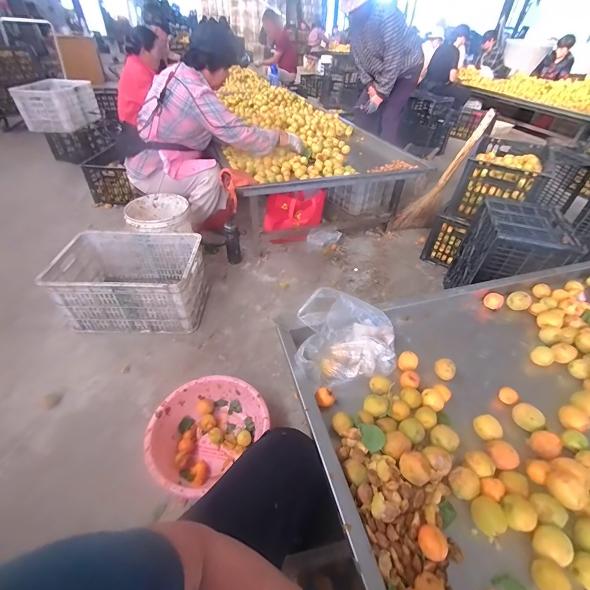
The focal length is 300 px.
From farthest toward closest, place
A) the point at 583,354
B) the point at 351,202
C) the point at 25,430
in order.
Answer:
the point at 351,202 → the point at 25,430 → the point at 583,354

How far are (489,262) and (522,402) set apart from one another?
63.7 centimetres

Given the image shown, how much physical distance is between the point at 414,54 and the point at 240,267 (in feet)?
6.452

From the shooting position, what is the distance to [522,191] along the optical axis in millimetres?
1304

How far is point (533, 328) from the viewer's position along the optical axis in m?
0.826

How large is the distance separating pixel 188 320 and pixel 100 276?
507 mm

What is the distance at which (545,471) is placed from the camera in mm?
520

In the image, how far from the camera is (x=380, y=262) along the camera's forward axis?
171.3cm

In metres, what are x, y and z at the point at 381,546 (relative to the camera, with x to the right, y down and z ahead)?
(0.123, 0.355, 0.428)

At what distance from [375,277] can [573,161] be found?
1.256m

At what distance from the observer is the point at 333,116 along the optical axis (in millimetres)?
2255

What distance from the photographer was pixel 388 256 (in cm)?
175.1

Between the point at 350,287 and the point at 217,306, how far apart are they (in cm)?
63.9

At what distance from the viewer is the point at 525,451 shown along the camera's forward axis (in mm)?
589

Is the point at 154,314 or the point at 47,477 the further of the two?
the point at 154,314

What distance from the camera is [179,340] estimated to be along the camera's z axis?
122.2 centimetres

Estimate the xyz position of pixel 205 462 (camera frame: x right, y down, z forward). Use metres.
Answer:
(-0.265, 0.498, 0.900)

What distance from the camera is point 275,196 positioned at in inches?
59.66

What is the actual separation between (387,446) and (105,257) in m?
1.394

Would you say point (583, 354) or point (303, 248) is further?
point (303, 248)

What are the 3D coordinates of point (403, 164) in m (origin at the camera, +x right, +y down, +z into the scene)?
(0.581, -0.697, 1.621)

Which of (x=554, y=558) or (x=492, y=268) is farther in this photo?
(x=492, y=268)

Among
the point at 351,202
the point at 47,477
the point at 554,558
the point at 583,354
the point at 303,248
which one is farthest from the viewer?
the point at 351,202
